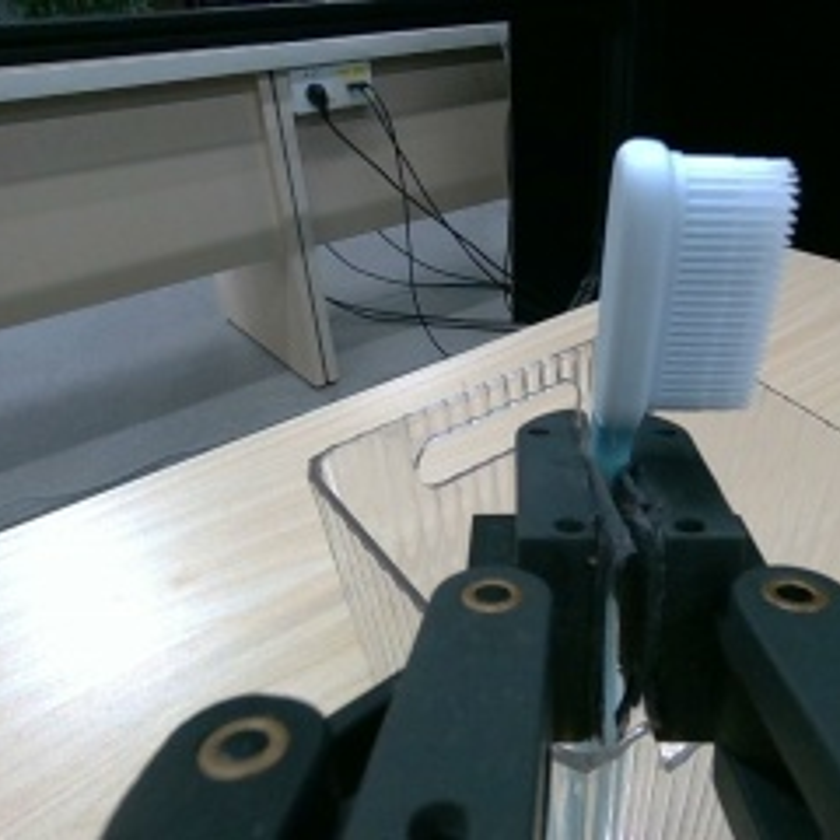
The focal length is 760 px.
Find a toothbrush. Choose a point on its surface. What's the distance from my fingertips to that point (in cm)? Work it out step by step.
Where the fingertips would meet: at (599, 470), depth ≈ 11.4 cm
Toothbrush: at (687, 278), depth ≈ 8.8 cm
Ahead = object depth − fingertip depth = 8.8 − 11.4 = -2.6 cm
Right of the fingertips ≈ 0.8 cm
Down from the fingertips ≈ -2.4 cm
Total distance = √(ahead² + right² + down²) = √((-2.6)² + 0.8² + (-2.4)²) = 3.6 cm
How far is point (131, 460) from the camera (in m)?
1.236
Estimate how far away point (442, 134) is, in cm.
137.2
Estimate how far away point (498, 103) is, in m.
1.419
